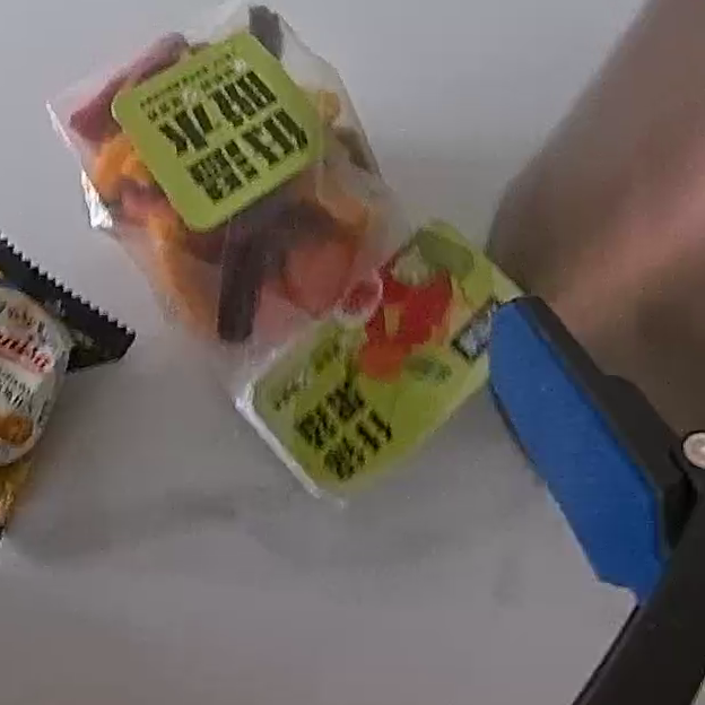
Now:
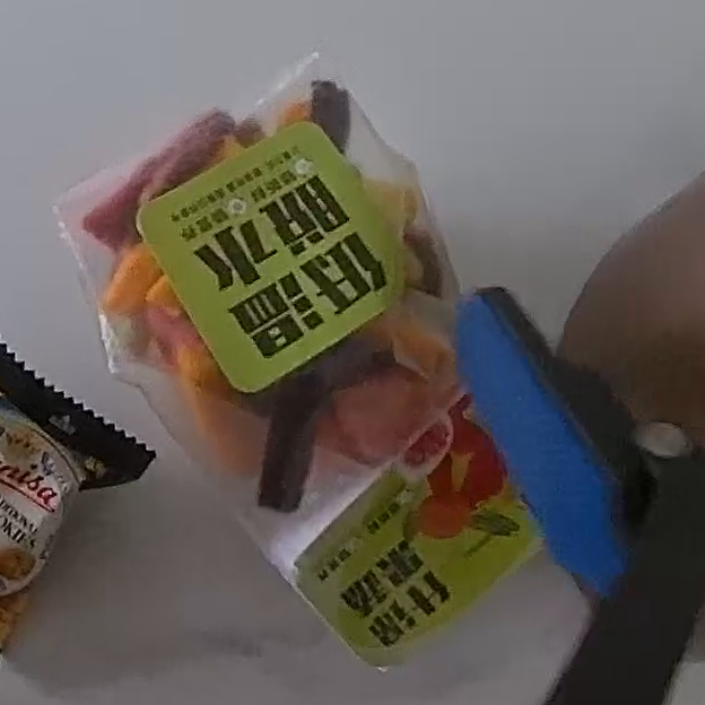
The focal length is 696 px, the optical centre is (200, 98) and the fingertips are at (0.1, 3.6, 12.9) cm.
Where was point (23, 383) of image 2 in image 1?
[21, 272]
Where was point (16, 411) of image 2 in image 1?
[16, 290]
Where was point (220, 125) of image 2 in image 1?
[176, 43]
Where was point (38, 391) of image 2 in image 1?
[34, 280]
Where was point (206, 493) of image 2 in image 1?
[179, 354]
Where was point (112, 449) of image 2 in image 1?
[97, 329]
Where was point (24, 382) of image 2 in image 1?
[22, 271]
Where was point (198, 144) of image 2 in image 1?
[159, 56]
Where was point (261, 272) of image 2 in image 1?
[209, 140]
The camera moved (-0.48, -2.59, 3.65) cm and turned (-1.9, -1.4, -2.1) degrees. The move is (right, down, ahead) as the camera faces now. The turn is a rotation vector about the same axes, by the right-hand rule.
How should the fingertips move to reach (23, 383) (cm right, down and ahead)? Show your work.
Match in image 1: (21, 272)
Lens distortion: too large to triangulate
Depth ≈ 14.2 cm
Right of the camera ≈ -3.9 cm
Down from the camera ≈ 6.3 cm
Offset = (right, down, depth) - fingertips = (-3.9, 6.3, 14.2) - (0.1, 3.6, 12.9) = (-4.0, 2.7, 1.3) cm
Between the fingers? no
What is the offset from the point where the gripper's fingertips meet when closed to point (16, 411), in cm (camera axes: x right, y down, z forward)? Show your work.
Match in image 1: (16, 290)
Lens distortion: too large to triangulate
Depth ≈ 13.5 cm
Right of the camera ≈ -4.0 cm
Down from the camera ≈ 6.7 cm
Offset = (right, down, depth) - fingertips = (-4.0, 6.7, 13.5) - (0.1, 3.6, 12.9) = (-4.1, 3.1, 0.6) cm
Between the fingers? no
